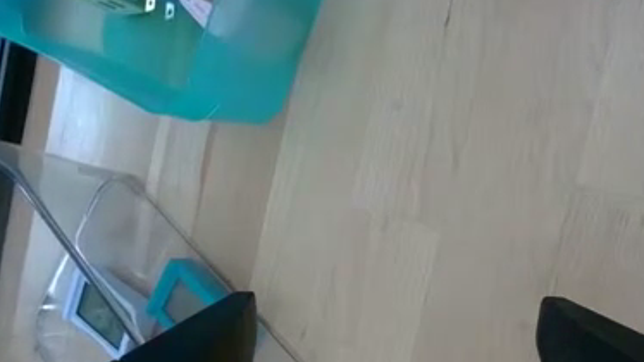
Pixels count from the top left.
Camera-to-pixel (364, 205) range? Use metres. Reply in plain English.
Roughly 0.254 metres from the viewpoint.

Tell me how far into the scene pixel (605, 288) sits, measured from the camera. Use metres. Reply in plain English.
Its depth is about 0.194 metres.

Where along the depth axis is pixel (439, 268), counting from the camera? Use metres. Reply in plain English.
That's 0.230 metres.

How far is pixel (574, 271) from pixel (259, 45)? Use metres. Reply in plain English.
I get 0.162 metres.

How far away does pixel (259, 45) sit from the point where this was shot? Use metres. Reply in plain English.
The camera is 0.255 metres from pixel (259, 45).

depth from camera for pixel (574, 271)
Use metres. Reply in plain English.
Its depth is about 0.200 metres.

Checking: how far is pixel (439, 268) from pixel (601, 59)? Use metres. Reply in plain English.
It's about 0.101 metres.

